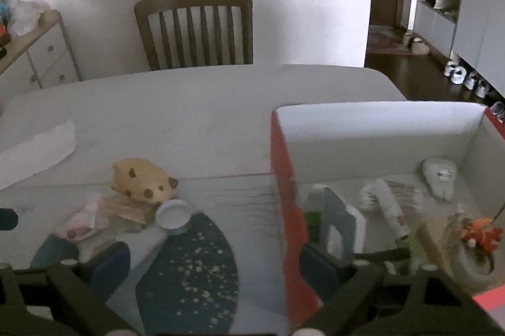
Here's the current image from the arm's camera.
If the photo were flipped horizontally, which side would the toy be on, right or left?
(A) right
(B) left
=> A
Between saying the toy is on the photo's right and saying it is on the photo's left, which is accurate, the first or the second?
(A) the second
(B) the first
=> A
